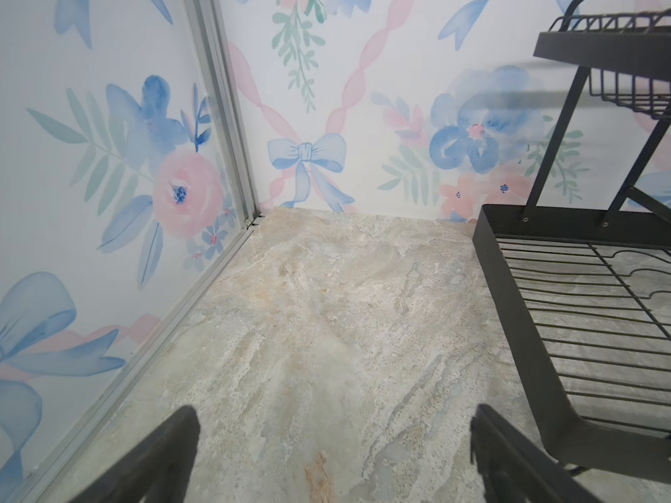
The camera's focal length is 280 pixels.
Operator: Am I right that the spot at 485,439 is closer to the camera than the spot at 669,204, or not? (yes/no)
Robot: yes
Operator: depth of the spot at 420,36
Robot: 372 mm
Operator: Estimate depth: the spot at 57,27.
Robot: 247 mm
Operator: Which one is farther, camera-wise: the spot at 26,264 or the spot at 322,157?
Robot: the spot at 322,157
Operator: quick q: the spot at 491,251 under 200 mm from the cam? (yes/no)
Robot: no
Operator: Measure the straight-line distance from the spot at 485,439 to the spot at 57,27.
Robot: 405 mm
